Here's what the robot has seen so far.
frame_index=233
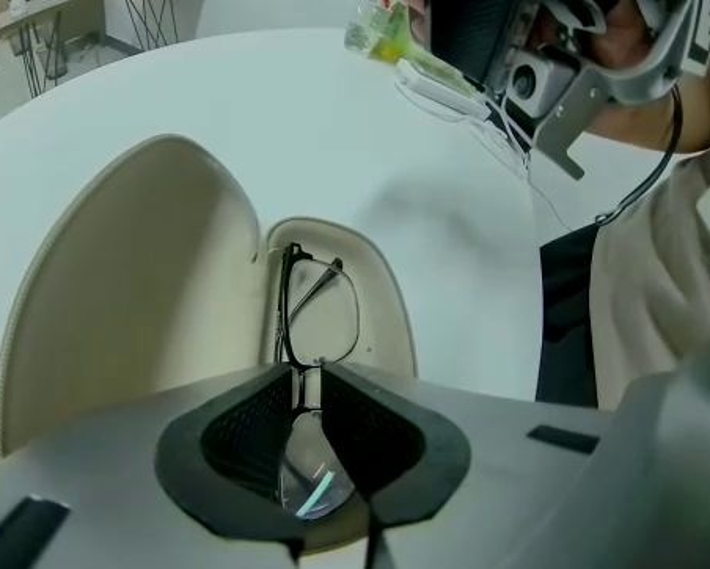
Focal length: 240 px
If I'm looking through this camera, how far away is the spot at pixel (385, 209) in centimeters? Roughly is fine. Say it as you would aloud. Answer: twenty centimetres
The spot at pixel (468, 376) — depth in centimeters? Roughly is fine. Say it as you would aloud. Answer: eighteen centimetres
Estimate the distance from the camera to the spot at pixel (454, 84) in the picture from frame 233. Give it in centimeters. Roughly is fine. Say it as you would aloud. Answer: thirty-nine centimetres
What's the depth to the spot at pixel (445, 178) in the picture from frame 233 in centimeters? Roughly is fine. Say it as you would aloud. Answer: twenty-seven centimetres
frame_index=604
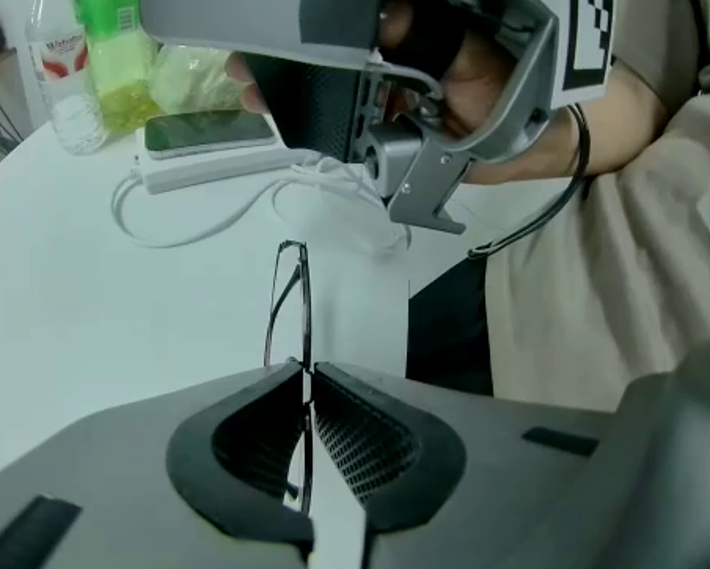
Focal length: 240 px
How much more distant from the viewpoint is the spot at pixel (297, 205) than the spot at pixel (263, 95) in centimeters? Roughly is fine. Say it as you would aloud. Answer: eighteen centimetres
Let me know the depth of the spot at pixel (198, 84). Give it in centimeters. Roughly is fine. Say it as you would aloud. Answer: eighteen centimetres
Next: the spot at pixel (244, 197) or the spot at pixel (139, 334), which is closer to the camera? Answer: the spot at pixel (139, 334)
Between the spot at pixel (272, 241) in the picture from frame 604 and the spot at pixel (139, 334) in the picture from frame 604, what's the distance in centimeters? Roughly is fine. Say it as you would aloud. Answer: sixteen centimetres
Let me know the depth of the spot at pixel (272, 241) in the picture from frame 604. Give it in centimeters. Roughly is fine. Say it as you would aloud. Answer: twenty-four centimetres
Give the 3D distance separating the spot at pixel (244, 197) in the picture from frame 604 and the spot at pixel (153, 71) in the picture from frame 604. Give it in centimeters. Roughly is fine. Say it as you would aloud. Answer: twenty centimetres
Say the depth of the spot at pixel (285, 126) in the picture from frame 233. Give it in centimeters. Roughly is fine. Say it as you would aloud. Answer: eighteen centimetres
